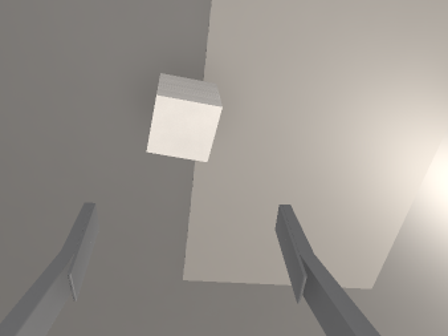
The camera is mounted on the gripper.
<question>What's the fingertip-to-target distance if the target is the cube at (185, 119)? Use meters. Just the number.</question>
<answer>0.098</answer>
